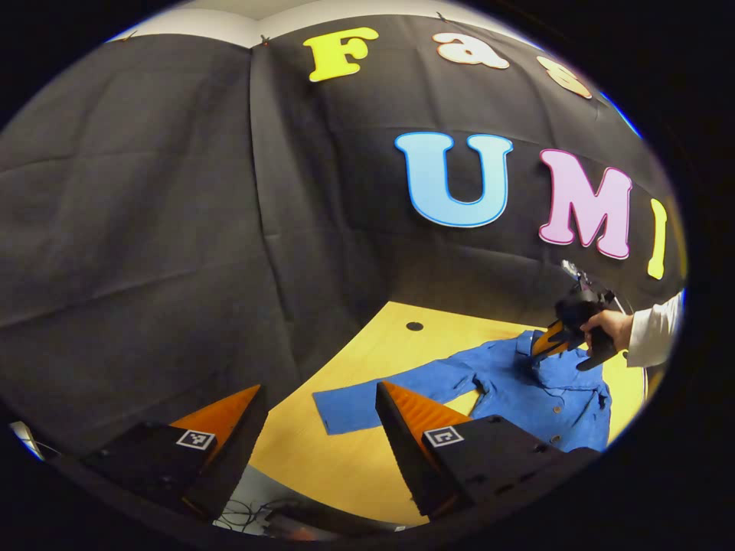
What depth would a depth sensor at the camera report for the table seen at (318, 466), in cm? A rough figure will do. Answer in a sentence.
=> It's about 28 cm away.
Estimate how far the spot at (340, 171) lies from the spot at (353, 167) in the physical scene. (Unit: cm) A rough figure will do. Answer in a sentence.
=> My estimate is 5 cm.
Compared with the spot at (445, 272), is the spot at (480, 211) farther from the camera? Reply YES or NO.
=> NO
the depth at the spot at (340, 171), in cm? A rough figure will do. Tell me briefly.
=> Somewhere near 74 cm.
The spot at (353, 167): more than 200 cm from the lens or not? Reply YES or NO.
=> NO
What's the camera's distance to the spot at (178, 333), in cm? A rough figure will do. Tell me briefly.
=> About 50 cm.
